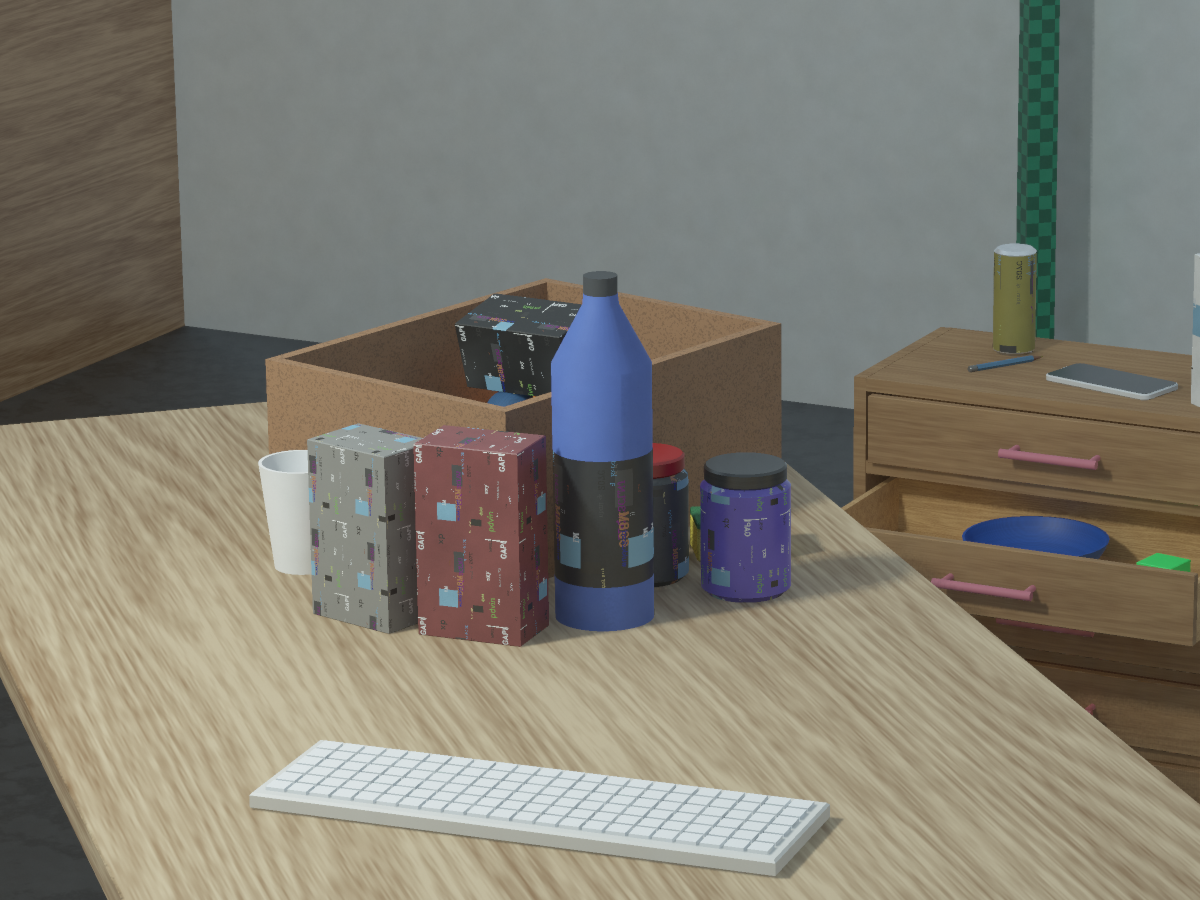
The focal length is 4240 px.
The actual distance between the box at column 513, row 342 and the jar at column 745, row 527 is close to 0.37 m.
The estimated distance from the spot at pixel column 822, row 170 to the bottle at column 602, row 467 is 3.39 m.
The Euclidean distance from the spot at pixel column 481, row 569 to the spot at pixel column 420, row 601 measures 0.07 m.
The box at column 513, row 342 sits 4.02 m from the camera.
